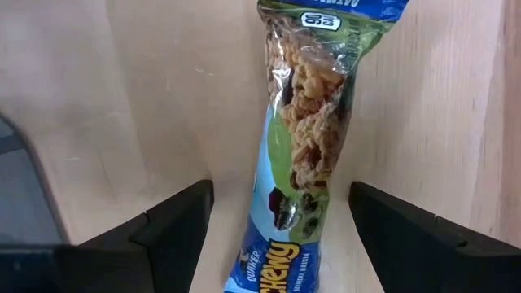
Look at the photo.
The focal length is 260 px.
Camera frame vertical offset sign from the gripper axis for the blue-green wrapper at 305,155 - Up
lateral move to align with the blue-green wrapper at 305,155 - Right 0.4 centimeters
